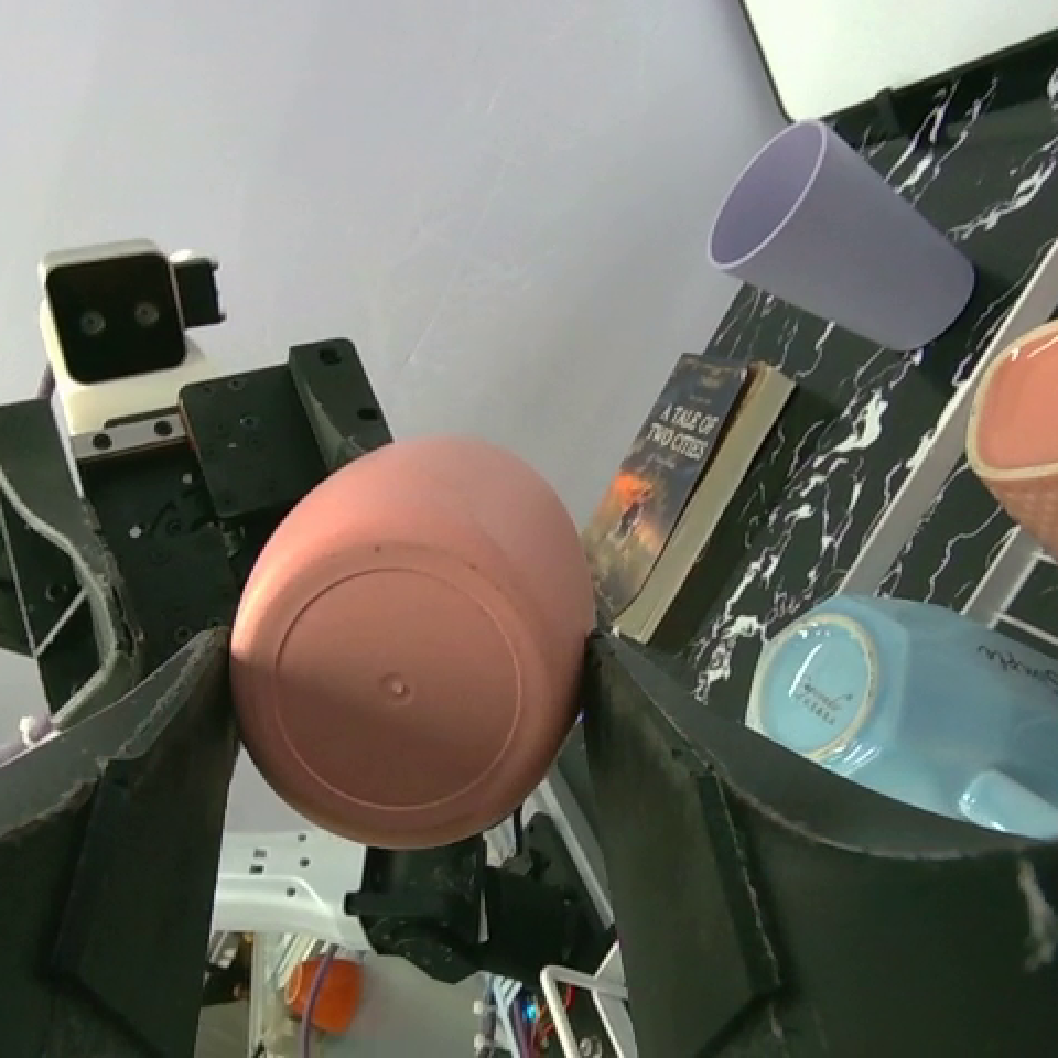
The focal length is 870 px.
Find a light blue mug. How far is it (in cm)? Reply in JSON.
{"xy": [893, 693], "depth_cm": 22.8}
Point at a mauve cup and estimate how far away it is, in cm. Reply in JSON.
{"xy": [810, 230], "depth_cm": 43.7}
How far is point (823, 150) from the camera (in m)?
0.430
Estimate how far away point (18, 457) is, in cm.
24.4
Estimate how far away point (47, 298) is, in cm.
27.9
